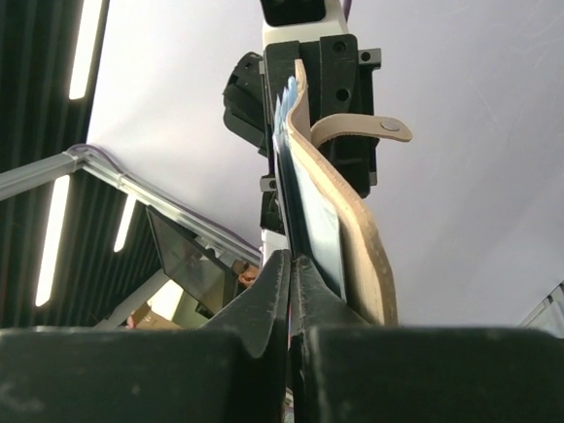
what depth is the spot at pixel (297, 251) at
14.1cm

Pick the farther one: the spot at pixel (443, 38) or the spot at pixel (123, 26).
the spot at pixel (123, 26)

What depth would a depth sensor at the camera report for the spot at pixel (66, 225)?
314.8cm

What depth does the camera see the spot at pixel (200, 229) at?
85.5cm

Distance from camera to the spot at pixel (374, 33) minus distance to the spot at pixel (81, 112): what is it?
-195.9cm

